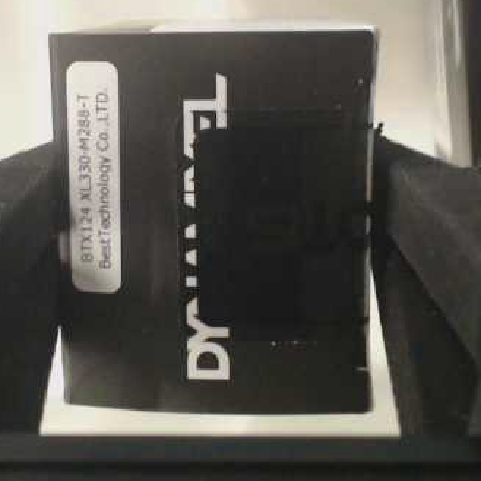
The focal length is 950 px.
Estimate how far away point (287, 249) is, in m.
0.13
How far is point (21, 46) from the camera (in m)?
0.25
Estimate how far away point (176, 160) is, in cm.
13.5
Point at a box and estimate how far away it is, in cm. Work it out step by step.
Position in the image: (215, 145)
Edges: (213, 28), (216, 411)
Size in the image = sqrt((216 - 213)^2 + (411 - 28)^2) = 383 px
Actual size ≈ 5.6 cm
Depth = focal length * actual size / size in the image = 950 * 5.6 / 383 = 13.9 cm
